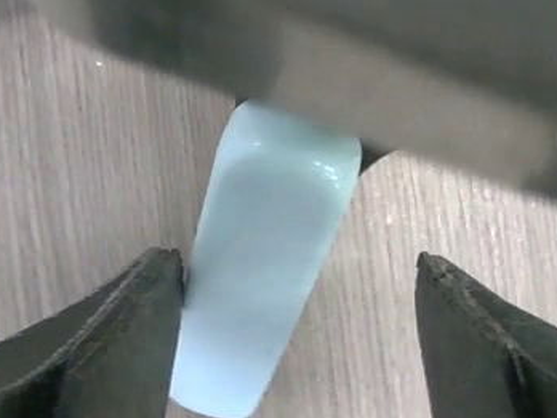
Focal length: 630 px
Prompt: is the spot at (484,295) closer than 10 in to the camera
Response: yes

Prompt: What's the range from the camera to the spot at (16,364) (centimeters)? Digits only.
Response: 8.5

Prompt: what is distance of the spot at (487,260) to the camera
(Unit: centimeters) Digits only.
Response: 22.5

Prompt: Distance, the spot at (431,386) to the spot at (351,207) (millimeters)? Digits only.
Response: 98

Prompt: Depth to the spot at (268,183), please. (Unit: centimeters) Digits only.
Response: 11.4

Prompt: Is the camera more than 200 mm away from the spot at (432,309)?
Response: no

